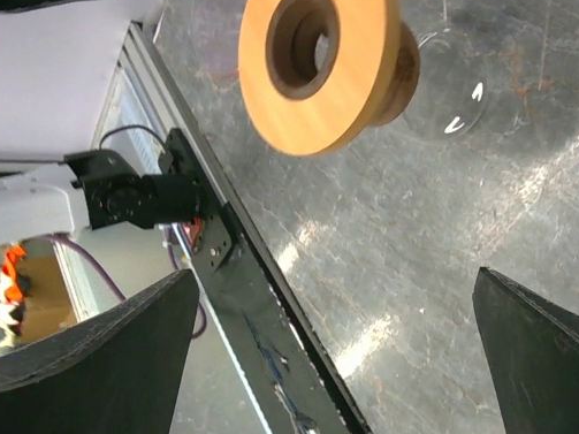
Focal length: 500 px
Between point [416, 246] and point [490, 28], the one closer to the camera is point [490, 28].
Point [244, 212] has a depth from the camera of 0.585 m.
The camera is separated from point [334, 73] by 0.254 m.
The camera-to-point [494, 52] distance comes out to 0.334 m.
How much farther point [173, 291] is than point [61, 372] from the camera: 0.051 m.
